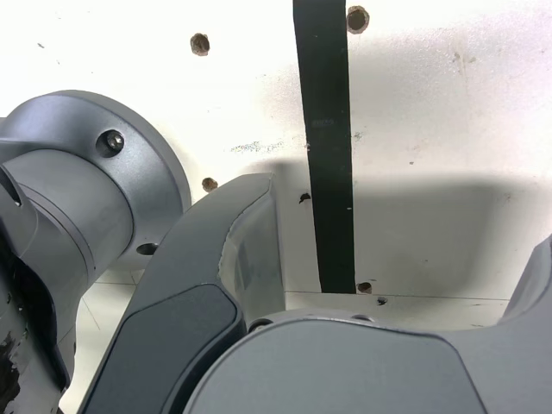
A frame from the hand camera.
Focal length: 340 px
1. Depth check: which is nearer the camera, the spot at pixel (407, 28) or the spot at pixel (15, 106)?
The spot at pixel (407, 28)
2. how far away is the spot at pixel (97, 55) from the camera in this shot
Use inches.
Roughly 6.0 in
3. Tell me the distance from the viewpoint to the spot at pixel (519, 44). Use inches.
Roughly 4.8 in
4. For this image, determine the depth of the spot at pixel (13, 390). Use inches.
Roughly 4.3 in
5. Is the separation between the spot at pixel (42, 282) and the camera under 6 in? (Y/N)
Y
6. Depth estimate for the spot at pixel (479, 56), please. Use inches.
Roughly 4.9 in
7. If you stretched a string from the spot at pixel (15, 106) straight to the spot at pixel (42, 282), how long would it be? Use inches.
Roughly 4.4 in
